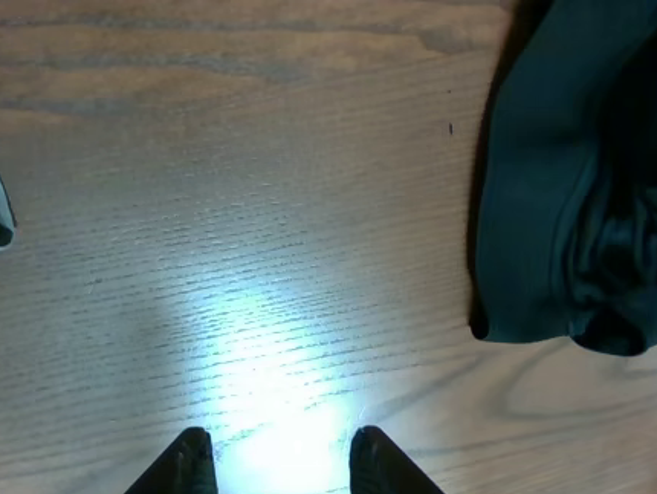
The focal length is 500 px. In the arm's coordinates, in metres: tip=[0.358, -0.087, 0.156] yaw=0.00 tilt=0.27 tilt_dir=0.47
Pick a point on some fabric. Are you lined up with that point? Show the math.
Fabric: at (624, 216)
Going straight down, the gripper lands at: (201, 237)
Offset right in the picture: about 0.227 m
Offset up in the picture: about 0.008 m
Picture right, in the arm's axes = (cos(yaw), sin(yaw)) = (cos(0.00), sin(0.00)) = (1.000, 0.000)
Picture up, in the arm's axes = (-sin(yaw), cos(yaw)) = (0.000, 1.000)
Move = offset right * picture right + offset up * picture up = 0.227 * (1.000, 0.000) + 0.008 * (0.000, 1.000) = (0.227, 0.008) m
Target = tip + move = (0.358, -0.087) + (0.227, 0.008) = (0.585, -0.079) m
Distance to move = sqrt(0.227^2 + 0.008^2) = 0.227 m
Lined up (within 0.02 m)? 0.227 >= 0.02, so no
